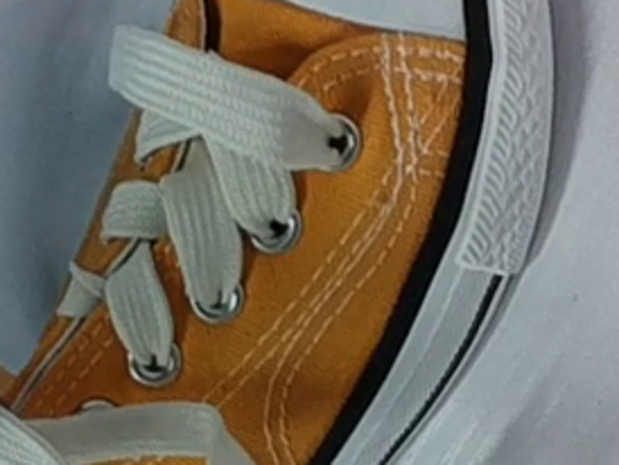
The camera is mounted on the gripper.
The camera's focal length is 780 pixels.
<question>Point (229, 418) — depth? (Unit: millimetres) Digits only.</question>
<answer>137</answer>
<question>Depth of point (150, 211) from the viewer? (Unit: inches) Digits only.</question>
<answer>5.4</answer>
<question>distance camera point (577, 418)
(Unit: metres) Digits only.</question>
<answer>0.136</answer>
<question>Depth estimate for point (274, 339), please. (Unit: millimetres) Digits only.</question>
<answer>134</answer>
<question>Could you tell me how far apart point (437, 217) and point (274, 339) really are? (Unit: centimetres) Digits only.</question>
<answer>3.5</answer>
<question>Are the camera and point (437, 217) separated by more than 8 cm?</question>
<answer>yep</answer>
